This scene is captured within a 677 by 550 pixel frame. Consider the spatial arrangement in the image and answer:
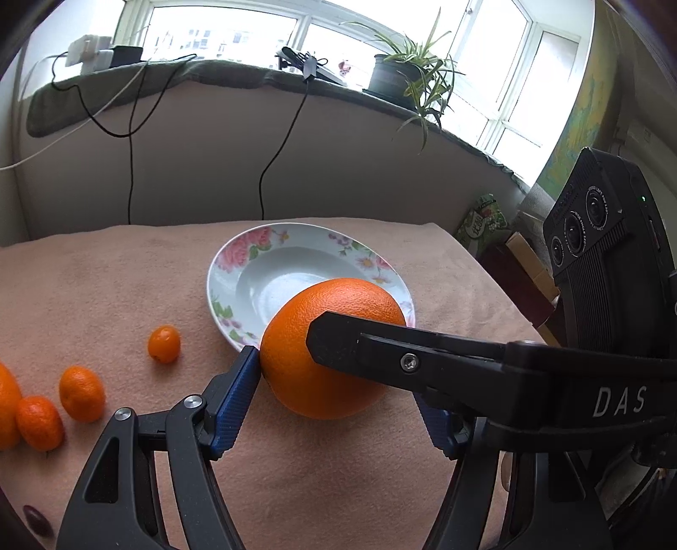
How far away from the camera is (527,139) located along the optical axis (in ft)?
4.394

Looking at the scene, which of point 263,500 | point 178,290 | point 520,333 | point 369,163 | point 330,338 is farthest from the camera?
point 369,163

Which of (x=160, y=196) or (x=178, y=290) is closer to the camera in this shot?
(x=178, y=290)

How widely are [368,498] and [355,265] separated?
21.6cm

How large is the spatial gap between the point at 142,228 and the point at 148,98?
20.3cm

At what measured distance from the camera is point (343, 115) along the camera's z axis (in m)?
0.399

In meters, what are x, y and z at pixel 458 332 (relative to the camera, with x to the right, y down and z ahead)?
(0.146, 0.060, 0.275)

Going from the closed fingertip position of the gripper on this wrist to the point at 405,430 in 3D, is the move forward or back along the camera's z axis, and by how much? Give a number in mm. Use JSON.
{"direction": "forward", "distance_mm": 40}

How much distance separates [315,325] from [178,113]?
0.387m

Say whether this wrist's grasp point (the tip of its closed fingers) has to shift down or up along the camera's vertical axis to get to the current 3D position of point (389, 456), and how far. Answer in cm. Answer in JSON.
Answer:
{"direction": "down", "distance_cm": 8.9}

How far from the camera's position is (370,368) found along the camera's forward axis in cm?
7.2

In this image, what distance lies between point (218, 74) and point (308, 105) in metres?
0.160

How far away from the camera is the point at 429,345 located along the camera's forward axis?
0.220 feet

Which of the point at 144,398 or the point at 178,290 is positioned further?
the point at 178,290

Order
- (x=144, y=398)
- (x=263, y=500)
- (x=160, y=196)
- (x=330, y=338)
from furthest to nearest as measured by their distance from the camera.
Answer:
(x=160, y=196) > (x=144, y=398) > (x=263, y=500) > (x=330, y=338)

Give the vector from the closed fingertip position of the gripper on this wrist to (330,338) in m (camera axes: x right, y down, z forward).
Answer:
(-0.001, -0.016, -0.046)

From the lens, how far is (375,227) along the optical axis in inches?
15.73

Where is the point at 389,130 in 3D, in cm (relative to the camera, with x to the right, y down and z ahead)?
(11.3, -30.7, 45.8)

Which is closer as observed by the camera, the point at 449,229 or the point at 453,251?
the point at 453,251

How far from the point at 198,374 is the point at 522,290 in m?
0.901

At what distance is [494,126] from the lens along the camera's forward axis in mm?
1494

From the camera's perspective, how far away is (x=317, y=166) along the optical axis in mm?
452

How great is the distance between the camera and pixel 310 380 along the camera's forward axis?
9.3cm

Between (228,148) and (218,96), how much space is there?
91 millimetres

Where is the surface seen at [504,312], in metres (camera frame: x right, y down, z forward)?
(0.266, 0.048, 0.342)

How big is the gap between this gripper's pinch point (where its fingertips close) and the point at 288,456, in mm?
81

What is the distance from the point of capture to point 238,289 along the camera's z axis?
0.681ft
